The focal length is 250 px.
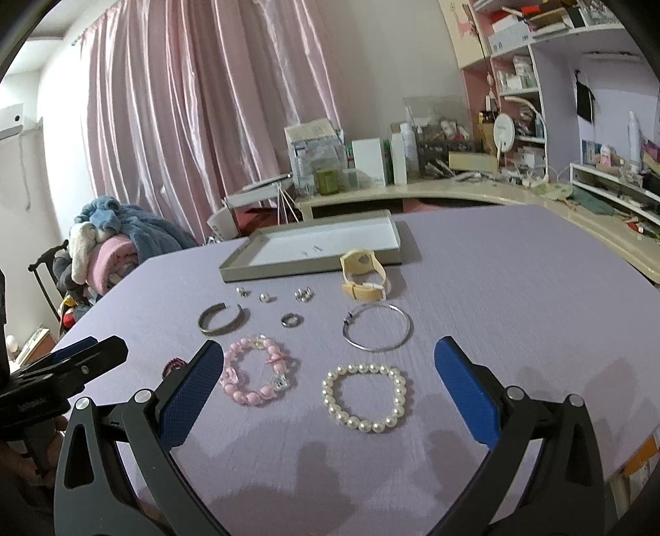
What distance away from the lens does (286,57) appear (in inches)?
35.48

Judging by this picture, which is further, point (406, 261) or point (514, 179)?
point (514, 179)

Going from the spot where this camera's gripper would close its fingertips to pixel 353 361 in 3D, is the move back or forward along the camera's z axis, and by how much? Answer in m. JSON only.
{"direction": "forward", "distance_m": 0.091}

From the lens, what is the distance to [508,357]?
6.94 inches

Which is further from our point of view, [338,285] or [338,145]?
[338,145]

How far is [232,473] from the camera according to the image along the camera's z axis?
0.132 meters

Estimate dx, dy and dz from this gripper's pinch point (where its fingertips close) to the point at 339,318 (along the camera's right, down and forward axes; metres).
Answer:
(0.009, 0.019, 0.151)

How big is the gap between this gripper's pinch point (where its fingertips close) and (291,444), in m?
0.101

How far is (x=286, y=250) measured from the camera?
0.483 meters

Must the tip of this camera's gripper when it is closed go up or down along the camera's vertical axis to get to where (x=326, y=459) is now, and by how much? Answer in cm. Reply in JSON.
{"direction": "down", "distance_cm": 9.6}

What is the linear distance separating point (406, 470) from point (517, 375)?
0.399ft

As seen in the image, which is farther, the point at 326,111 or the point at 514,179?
the point at 326,111

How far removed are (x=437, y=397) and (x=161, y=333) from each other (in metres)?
0.358

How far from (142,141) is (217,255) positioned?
1.174m

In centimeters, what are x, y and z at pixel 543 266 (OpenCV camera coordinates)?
(31.1, -0.2, 27.3)

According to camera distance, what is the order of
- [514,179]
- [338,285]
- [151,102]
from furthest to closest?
[151,102] → [514,179] → [338,285]

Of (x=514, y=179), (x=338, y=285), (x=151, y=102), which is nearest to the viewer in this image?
(x=338, y=285)

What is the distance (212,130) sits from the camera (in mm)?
1014

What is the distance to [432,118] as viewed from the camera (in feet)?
3.191

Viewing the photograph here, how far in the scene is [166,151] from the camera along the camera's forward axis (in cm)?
104.6

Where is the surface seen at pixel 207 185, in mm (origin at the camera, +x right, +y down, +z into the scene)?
(-614, -416, 1125)

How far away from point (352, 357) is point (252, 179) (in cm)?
116.6

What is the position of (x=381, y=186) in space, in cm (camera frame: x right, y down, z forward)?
(19.2, -30.3, 90.4)

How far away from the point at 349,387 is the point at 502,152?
110.3 centimetres

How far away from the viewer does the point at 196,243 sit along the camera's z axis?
130.1cm

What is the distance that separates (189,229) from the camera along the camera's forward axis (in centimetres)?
126.5

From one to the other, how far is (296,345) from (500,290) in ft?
0.805
